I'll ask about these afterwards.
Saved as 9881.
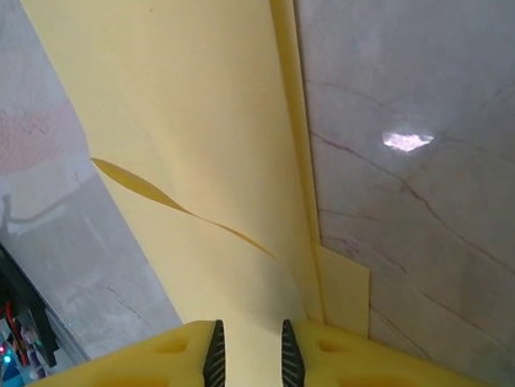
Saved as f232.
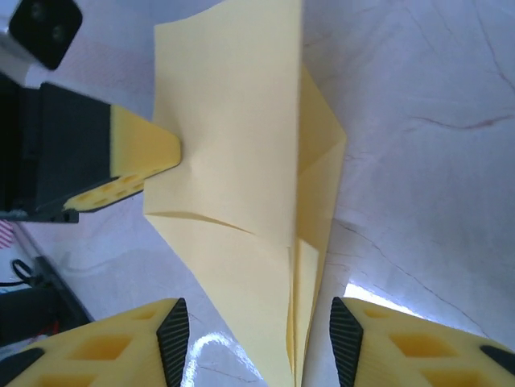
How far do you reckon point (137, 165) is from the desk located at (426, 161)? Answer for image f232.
4.9 inches
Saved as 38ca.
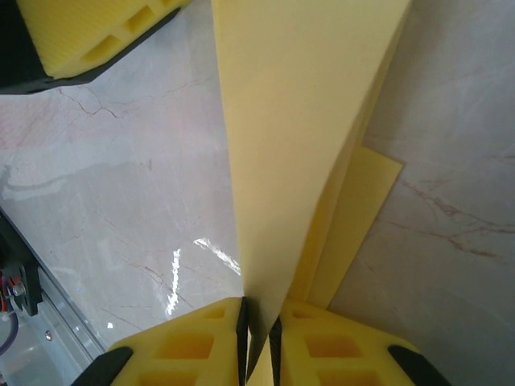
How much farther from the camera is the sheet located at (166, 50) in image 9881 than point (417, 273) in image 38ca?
0.8 inches
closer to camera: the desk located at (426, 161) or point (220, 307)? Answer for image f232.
The desk located at (426, 161)
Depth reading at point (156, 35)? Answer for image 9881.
3.4 inches
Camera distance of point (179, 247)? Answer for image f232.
6.8 inches
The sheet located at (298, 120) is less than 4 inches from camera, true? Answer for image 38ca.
Yes
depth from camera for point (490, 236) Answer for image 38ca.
2.2 inches
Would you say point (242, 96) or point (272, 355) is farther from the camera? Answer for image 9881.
Point (272, 355)
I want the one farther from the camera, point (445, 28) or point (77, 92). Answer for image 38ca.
Point (77, 92)
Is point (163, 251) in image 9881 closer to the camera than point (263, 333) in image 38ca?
No
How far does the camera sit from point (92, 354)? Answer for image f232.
2.7 inches
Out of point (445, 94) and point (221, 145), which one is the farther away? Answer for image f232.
Point (221, 145)
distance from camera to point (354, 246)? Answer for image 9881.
3.0 inches
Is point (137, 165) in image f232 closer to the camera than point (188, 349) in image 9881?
No
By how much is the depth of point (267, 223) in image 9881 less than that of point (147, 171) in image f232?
2.8 inches
